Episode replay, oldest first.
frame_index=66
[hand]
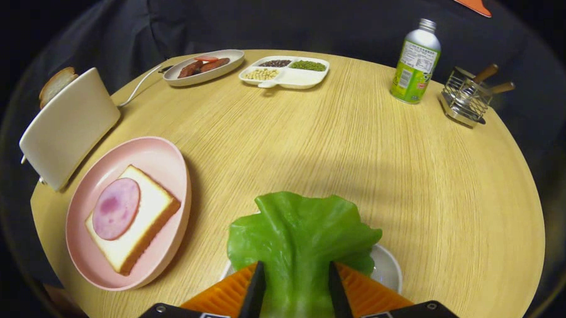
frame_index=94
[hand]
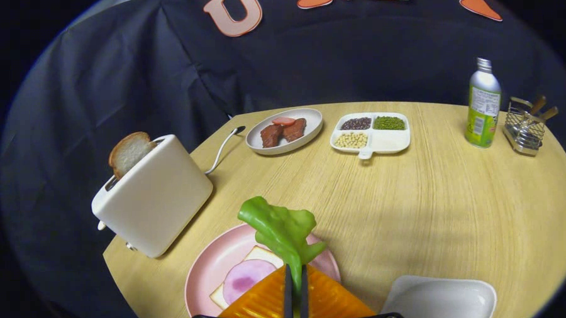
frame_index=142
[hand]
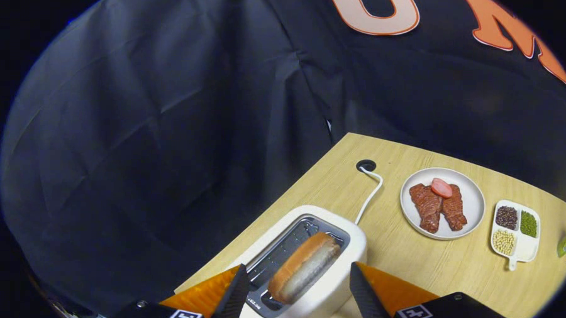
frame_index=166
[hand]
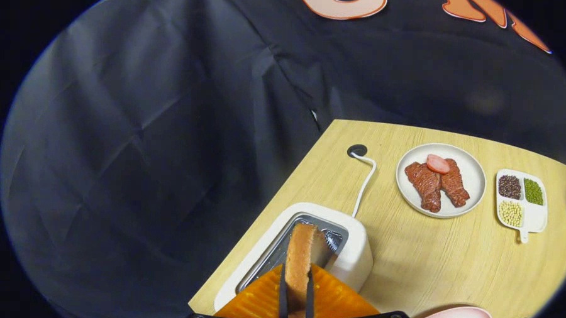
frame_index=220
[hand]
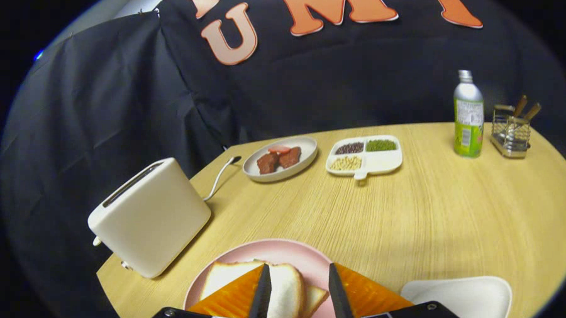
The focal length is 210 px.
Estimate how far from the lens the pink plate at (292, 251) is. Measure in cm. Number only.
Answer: 22.8
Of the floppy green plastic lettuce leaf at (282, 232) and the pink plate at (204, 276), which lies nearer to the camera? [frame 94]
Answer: floppy green plastic lettuce leaf
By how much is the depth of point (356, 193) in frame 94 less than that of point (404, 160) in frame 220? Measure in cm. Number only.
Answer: 6.6
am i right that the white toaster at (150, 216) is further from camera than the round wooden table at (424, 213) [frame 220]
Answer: Yes
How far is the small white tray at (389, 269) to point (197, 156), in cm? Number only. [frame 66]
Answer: 25.1
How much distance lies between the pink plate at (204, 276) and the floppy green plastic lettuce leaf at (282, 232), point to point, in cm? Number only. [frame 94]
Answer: 17.7
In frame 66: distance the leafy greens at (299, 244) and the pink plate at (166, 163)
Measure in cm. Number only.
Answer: 18.8
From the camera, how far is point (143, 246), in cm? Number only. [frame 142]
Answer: 63.0
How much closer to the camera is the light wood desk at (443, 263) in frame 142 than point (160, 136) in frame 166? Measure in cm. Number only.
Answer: 39.5
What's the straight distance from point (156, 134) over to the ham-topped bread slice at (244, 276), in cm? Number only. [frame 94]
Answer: 99.1
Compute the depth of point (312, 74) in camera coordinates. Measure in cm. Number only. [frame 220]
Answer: 65.8
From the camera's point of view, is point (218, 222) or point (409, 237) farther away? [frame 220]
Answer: point (218, 222)
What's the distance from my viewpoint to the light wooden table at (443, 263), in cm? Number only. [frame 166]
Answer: 21.9
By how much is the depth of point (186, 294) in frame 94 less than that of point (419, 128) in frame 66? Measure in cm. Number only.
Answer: 7.9
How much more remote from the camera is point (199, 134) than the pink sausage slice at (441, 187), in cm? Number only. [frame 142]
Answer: 37.9
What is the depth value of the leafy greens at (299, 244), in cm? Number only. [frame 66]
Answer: 13.1
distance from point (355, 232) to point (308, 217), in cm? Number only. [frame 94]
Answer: 10.8
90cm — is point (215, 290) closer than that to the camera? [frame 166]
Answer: Yes
